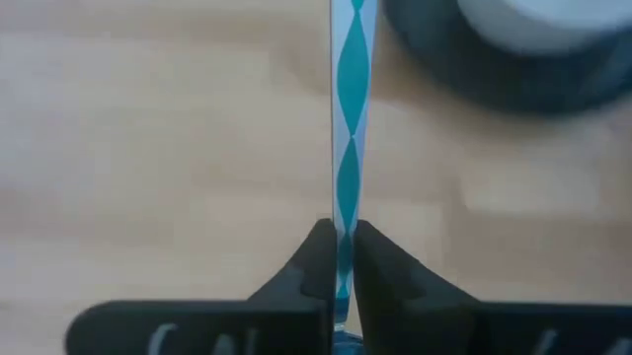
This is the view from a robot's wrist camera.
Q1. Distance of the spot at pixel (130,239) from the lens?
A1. approximately 25.7 cm

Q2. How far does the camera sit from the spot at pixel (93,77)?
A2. approximately 29.4 cm

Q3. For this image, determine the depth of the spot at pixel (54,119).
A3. approximately 28.2 cm

